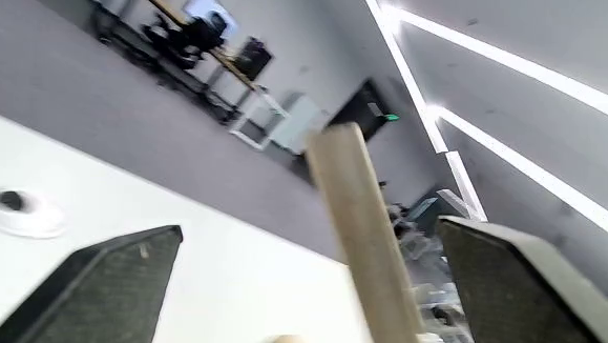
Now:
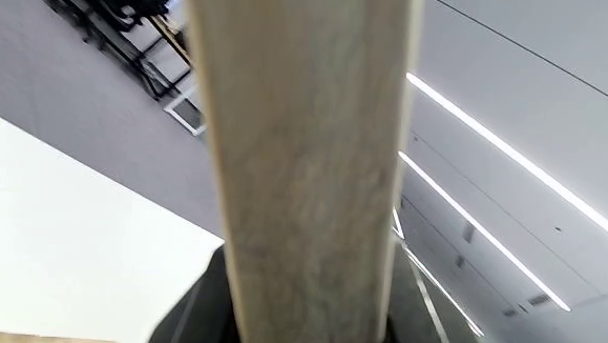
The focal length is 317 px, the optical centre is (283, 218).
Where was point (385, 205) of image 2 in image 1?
moved
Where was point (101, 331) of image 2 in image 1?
out of view
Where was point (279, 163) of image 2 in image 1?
moved
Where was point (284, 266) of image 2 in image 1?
moved
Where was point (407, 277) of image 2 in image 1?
on the gripper
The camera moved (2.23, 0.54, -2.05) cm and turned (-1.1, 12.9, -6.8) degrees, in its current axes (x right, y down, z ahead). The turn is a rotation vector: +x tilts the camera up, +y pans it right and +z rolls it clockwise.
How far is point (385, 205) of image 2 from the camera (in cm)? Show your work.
In image 1: it moved, so can't triangulate
Estimated depth ~ 5.2 cm
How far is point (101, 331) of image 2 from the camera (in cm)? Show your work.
In image 1: out of view, so can't triangulate
Estimated depth ~ 34.3 cm
